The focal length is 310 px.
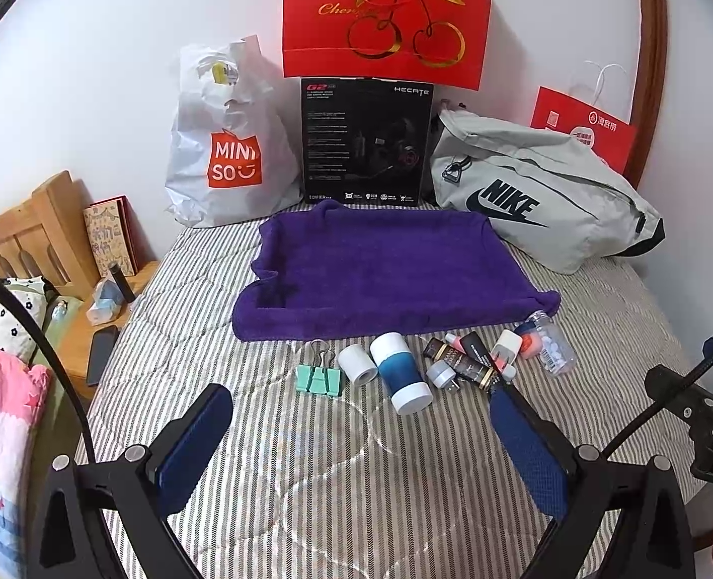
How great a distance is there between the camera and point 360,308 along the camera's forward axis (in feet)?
1.027

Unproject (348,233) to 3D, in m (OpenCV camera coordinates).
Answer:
(-0.012, -0.084, 0.460)

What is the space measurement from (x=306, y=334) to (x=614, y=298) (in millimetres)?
494

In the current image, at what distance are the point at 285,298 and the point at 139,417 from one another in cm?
22.0

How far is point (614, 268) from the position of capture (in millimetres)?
451

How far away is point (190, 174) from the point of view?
0.416 metres

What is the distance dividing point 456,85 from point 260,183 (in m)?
0.343

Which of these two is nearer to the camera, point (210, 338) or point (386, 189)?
point (210, 338)

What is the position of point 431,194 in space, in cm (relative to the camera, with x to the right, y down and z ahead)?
(14.7, -18.8, 57.6)

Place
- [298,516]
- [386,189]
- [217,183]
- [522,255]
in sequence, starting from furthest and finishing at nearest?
[386,189]
[522,255]
[217,183]
[298,516]

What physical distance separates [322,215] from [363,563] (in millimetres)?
429

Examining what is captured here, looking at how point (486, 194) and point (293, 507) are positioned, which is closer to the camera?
point (293, 507)

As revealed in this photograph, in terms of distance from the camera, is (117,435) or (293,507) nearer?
(293,507)

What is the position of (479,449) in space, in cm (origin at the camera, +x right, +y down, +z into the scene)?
(10.9, 14.3, 23.4)

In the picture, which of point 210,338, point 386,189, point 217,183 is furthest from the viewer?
point 386,189

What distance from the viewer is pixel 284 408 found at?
26.7 centimetres

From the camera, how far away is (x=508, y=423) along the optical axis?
8.9 cm

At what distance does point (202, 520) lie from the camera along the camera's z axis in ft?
0.587

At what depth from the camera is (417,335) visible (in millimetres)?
334

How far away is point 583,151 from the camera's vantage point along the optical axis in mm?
354

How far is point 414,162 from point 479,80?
186 mm

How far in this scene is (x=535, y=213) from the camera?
1.319ft

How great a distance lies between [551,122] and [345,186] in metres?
0.409
